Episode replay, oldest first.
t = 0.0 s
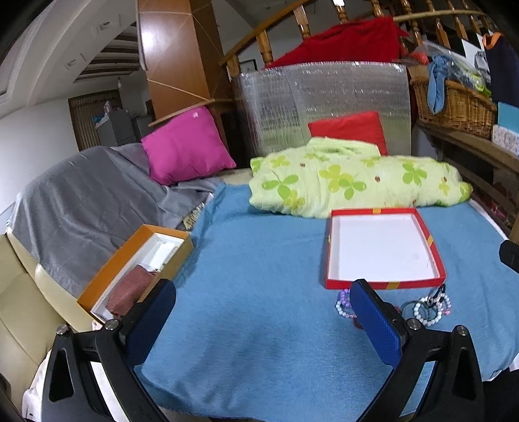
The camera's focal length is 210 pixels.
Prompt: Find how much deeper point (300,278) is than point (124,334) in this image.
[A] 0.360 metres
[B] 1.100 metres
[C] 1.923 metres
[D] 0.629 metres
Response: A

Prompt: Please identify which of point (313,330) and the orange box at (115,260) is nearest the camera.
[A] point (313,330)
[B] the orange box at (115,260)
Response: A

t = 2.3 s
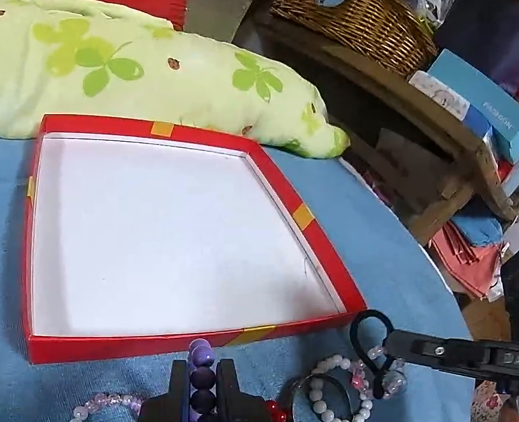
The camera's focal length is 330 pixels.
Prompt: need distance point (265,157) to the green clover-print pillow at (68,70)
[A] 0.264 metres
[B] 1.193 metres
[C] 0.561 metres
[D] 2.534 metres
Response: A

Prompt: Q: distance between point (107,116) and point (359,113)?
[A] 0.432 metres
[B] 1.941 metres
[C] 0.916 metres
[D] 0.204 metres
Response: C

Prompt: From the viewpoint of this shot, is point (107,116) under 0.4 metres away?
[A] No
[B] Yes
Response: B

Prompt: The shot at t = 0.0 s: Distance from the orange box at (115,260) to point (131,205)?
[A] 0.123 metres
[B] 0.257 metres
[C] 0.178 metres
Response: B

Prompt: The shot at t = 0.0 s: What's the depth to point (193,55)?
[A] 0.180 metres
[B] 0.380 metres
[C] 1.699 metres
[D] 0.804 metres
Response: D

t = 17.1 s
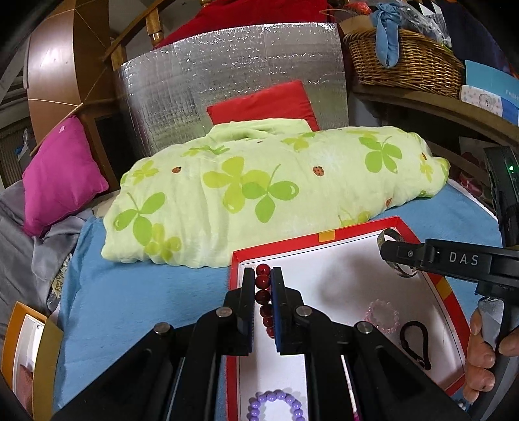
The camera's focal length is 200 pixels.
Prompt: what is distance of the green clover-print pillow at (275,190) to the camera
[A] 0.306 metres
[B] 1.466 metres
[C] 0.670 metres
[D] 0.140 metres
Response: A

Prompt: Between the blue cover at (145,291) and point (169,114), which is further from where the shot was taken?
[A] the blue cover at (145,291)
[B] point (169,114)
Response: B

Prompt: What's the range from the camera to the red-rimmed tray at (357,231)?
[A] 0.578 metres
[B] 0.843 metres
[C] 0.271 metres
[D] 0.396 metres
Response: C

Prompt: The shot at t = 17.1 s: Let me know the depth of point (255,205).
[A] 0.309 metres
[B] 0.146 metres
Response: A

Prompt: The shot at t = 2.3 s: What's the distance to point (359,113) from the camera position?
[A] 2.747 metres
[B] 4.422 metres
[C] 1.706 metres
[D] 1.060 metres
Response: D

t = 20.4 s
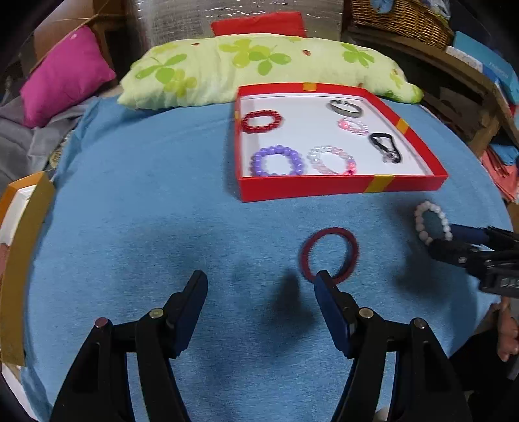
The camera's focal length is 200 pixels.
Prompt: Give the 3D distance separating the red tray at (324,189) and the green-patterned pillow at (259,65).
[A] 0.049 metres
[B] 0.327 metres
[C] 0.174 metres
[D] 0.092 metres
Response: B

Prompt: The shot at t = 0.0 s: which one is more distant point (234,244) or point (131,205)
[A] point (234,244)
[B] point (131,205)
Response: B

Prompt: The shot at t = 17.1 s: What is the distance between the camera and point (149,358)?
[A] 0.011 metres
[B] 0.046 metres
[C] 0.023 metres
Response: B

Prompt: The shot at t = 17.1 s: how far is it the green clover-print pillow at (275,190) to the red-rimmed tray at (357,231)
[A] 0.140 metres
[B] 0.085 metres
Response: A

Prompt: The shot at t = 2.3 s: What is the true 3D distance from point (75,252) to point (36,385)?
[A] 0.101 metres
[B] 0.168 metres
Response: A

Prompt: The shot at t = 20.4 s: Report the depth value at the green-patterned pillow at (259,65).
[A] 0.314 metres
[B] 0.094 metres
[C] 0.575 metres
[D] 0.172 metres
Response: A

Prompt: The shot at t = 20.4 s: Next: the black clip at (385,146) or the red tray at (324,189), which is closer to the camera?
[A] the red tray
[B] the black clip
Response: A

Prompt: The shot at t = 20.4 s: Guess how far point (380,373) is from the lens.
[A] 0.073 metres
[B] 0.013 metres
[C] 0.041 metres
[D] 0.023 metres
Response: C

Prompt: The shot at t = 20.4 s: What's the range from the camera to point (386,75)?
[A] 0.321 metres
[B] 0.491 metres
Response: A

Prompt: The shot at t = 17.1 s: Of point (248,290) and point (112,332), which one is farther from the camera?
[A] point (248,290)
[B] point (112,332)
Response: B

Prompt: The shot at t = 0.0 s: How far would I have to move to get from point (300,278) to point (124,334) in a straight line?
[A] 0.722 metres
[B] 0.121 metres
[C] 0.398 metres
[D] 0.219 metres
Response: C

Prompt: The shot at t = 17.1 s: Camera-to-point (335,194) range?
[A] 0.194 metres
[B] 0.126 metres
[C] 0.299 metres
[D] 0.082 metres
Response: C

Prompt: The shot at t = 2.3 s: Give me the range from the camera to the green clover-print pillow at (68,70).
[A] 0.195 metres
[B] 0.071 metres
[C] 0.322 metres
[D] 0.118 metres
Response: C

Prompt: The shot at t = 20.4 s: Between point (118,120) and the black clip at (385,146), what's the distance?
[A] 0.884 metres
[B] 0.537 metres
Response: B

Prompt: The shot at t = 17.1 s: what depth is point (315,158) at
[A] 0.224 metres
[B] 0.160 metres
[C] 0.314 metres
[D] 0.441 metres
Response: C

